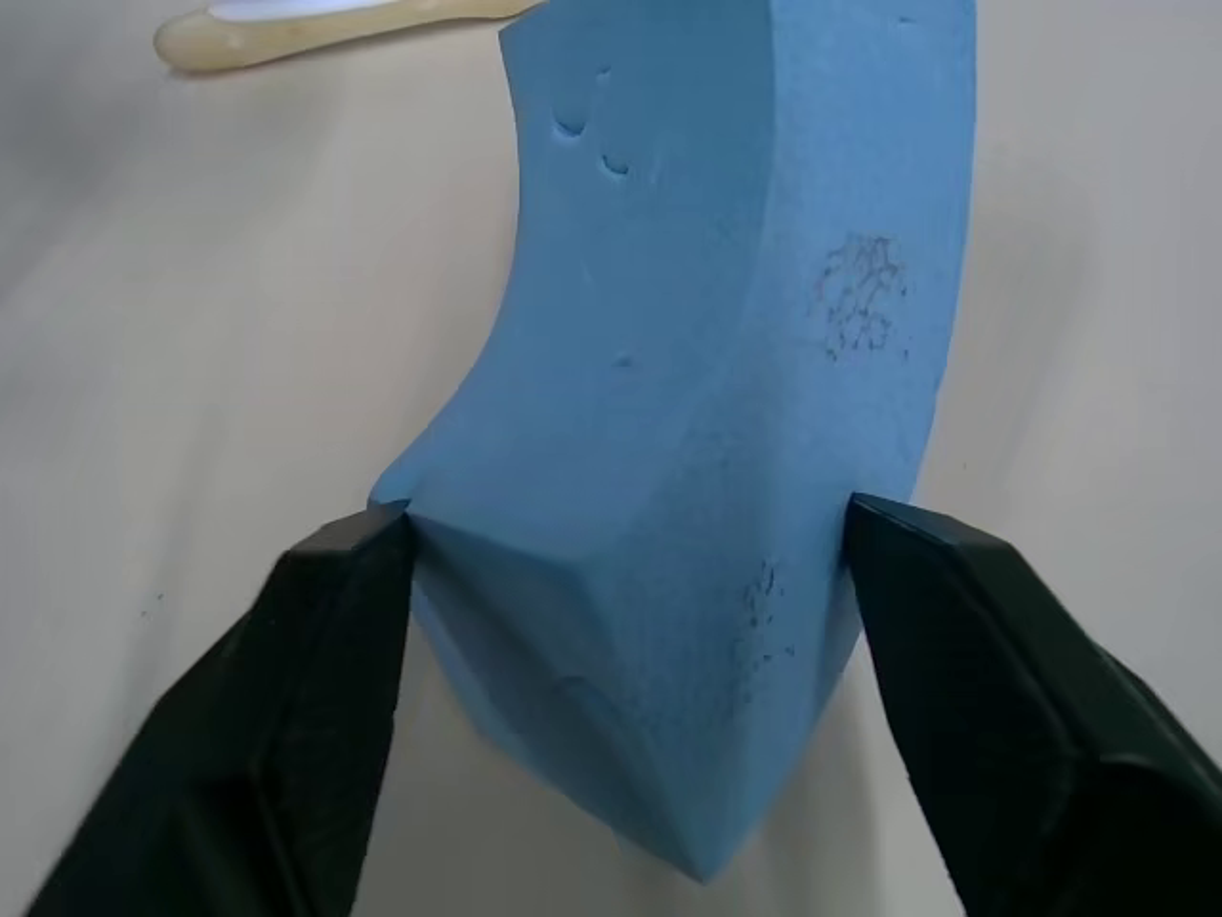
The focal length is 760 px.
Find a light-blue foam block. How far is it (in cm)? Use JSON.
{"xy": [715, 354], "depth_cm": 8.0}
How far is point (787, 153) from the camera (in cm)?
8.1
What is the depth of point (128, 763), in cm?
6.1
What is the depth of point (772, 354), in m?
0.082
